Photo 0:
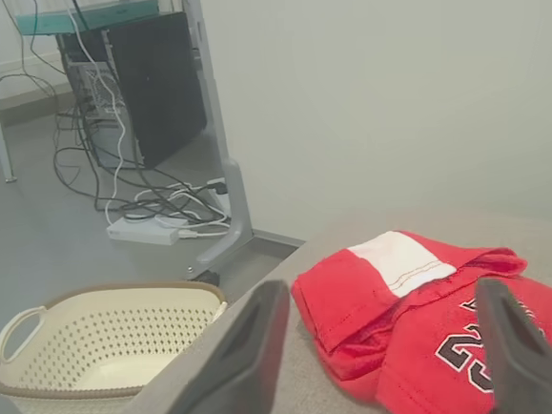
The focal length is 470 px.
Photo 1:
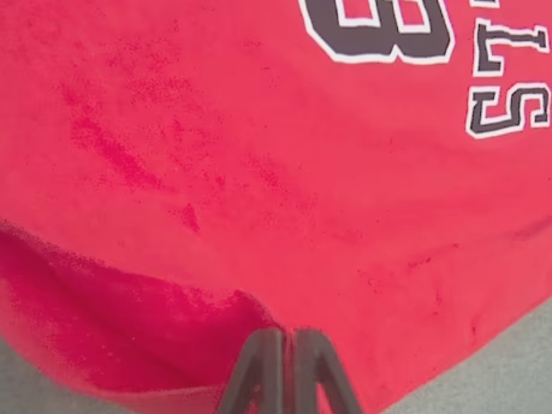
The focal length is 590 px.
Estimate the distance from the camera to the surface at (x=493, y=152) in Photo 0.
around 0.67 m
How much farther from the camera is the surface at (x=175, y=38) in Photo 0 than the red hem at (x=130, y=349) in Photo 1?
1.65 m
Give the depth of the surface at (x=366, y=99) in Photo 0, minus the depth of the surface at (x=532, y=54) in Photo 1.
0.48 m
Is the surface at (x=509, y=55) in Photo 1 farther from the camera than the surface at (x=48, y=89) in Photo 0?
nope
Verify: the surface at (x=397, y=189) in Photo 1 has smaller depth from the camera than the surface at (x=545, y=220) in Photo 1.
yep
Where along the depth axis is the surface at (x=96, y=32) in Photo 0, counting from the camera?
around 1.48 m
